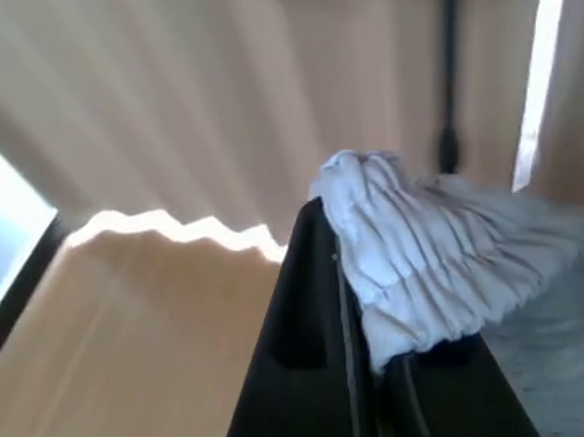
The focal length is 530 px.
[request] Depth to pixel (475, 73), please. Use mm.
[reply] 826 millimeters
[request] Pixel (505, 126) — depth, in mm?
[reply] 901 millimeters
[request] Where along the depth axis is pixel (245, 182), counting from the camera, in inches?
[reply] 50.2 inches
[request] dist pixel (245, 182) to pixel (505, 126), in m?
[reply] 0.619 meters
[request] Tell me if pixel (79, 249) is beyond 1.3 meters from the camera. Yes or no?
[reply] yes
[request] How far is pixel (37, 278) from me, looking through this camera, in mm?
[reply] 1639 millimeters
